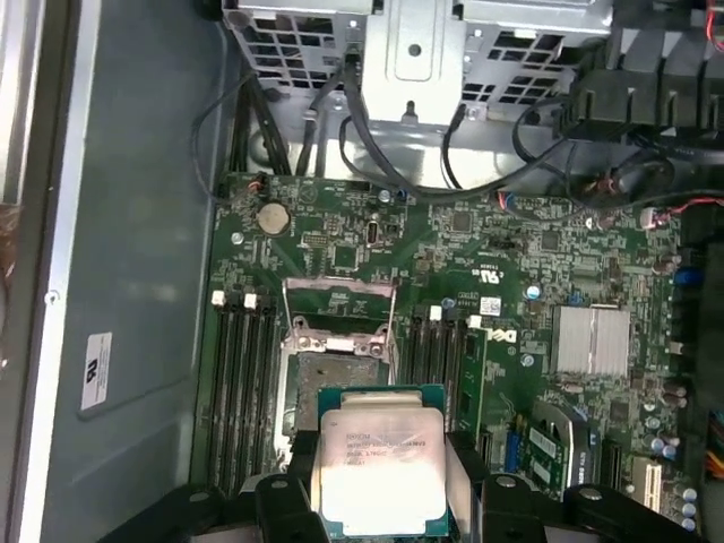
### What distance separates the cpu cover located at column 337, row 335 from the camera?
Maybe 0.281 m.

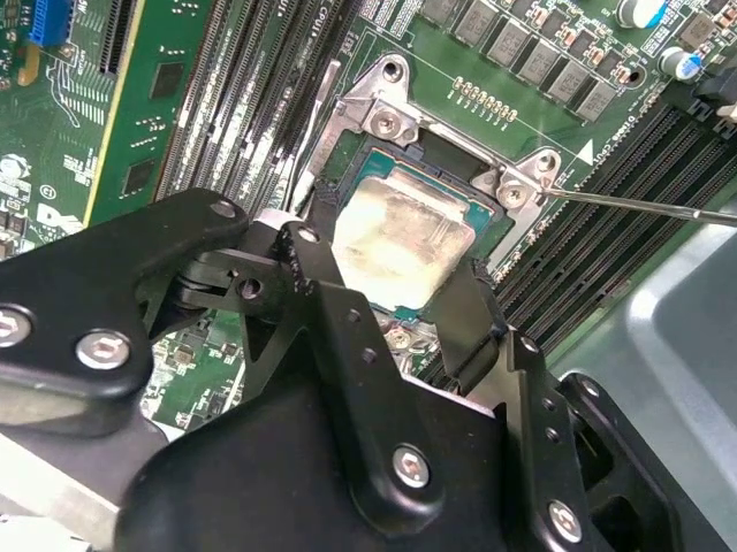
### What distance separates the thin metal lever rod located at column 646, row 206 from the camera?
Maybe 0.109 m.

